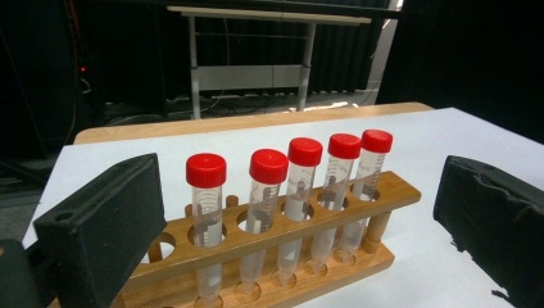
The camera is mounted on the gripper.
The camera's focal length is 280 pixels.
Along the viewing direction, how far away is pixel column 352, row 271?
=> Roughly 0.235 meters from the viewpoint.
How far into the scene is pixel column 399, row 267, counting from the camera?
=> Approximately 0.258 meters.
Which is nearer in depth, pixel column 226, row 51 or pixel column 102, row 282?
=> That's pixel column 102, row 282.
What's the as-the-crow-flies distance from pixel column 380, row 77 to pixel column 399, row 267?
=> It's about 2.872 meters.
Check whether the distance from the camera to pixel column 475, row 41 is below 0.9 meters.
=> Nope.
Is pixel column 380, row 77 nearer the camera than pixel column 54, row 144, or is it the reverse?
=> Pixel column 54, row 144, I think.
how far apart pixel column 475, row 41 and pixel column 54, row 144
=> About 1.950 meters, straight-line.
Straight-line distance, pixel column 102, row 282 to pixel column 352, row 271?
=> Best guess: 0.215 meters.
